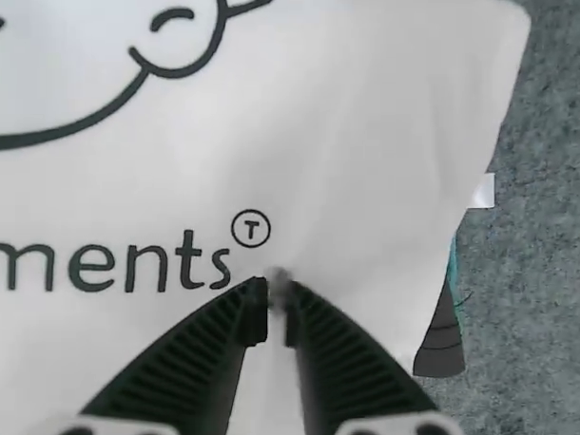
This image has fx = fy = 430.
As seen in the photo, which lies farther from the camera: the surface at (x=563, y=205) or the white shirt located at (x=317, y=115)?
surface at (x=563, y=205)
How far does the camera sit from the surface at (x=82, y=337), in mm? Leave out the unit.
122
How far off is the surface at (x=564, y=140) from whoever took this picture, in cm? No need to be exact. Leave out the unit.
19
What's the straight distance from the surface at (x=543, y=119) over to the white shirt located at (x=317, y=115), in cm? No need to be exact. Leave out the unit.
12
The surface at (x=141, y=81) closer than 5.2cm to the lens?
No.
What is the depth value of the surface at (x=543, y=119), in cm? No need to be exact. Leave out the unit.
19
